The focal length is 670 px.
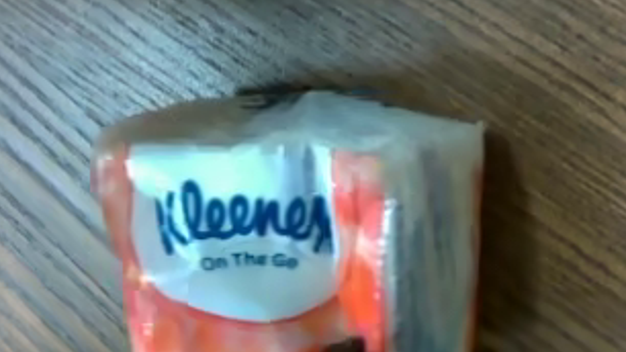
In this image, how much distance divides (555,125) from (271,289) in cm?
4.7

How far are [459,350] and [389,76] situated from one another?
0.042m

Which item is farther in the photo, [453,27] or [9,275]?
[9,275]

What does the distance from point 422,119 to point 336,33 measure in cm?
2.0

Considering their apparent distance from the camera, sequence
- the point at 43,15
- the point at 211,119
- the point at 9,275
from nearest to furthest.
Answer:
the point at 211,119, the point at 43,15, the point at 9,275

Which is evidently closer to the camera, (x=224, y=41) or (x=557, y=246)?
(x=557, y=246)

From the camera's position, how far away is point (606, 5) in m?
0.082

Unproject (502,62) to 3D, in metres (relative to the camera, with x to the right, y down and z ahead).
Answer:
(0.027, -0.016, 0.091)

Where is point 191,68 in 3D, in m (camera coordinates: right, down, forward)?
(-0.021, -0.019, 0.121)

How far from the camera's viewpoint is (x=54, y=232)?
6.04 inches

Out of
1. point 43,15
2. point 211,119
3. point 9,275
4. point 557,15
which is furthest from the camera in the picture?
point 9,275

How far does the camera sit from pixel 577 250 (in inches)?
3.65

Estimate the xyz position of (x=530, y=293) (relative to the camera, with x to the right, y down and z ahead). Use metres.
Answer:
(0.033, 0.018, 0.098)

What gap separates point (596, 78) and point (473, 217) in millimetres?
26

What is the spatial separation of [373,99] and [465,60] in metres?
0.016

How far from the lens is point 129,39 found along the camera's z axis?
127 millimetres

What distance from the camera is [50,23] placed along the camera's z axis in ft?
0.447

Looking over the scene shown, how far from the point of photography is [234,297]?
0.100 metres

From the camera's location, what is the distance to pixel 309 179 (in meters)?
0.094

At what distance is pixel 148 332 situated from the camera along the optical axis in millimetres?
106

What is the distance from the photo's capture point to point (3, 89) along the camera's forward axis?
0.149m

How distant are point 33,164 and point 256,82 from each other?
63mm
